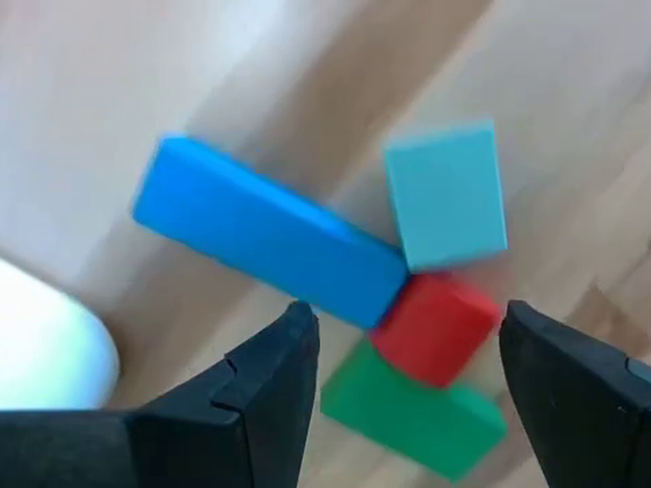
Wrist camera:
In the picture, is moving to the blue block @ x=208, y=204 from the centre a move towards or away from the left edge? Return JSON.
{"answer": "towards"}
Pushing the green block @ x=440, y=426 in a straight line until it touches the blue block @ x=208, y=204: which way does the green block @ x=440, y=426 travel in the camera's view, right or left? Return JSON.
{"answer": "left"}
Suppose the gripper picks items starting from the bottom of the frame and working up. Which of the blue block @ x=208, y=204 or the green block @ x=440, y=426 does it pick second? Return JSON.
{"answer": "the blue block"}
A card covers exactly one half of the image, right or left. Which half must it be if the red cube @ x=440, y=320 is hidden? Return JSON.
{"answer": "right"}
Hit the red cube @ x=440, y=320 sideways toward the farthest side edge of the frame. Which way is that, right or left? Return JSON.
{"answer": "left"}
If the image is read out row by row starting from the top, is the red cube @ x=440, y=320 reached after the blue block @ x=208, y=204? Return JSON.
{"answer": "yes"}
